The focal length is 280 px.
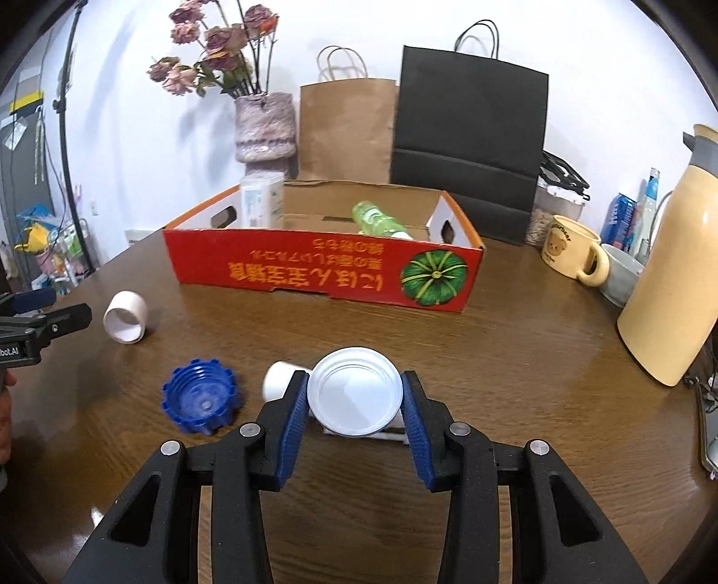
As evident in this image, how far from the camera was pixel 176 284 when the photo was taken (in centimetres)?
27.7

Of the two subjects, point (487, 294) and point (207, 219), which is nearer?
point (487, 294)

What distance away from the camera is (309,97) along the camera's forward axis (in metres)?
0.435

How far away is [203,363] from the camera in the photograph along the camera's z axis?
0.164 meters

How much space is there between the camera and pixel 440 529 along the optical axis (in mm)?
103

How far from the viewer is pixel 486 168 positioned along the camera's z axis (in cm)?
36.8

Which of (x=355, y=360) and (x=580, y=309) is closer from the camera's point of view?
(x=355, y=360)

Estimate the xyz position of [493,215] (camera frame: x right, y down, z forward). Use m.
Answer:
(0.233, -0.150, 0.403)

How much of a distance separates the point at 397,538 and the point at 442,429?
84 mm

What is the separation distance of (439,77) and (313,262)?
1.213ft

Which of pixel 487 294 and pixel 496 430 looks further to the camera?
pixel 487 294

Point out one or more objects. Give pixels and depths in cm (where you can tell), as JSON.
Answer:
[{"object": "cream thermos jug", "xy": [669, 279]}, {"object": "yellow mug", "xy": [572, 252], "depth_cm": 31.6}, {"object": "round white lid", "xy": [356, 392], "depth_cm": 10.9}, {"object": "blue ribbed cap", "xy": [200, 400], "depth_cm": 15.5}, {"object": "grey bowl", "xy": [622, 274]}, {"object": "red cardboard box", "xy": [323, 274], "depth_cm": 24.5}]

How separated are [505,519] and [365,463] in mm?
92

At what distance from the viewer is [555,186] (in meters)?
0.336

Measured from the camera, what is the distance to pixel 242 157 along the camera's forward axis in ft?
1.508

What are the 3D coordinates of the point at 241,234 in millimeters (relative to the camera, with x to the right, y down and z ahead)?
(-101, -63, 227)

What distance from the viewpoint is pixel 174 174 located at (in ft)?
2.189

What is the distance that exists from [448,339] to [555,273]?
0.272 meters
